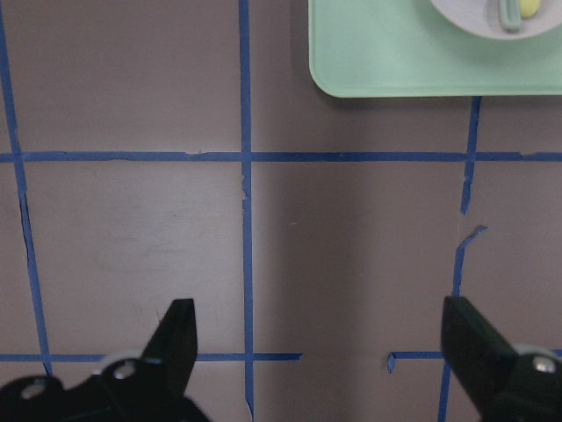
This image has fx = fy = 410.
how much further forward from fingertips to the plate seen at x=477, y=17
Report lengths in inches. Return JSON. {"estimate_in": 11.3}
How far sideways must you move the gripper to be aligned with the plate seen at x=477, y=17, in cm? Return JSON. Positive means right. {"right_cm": 16.7}
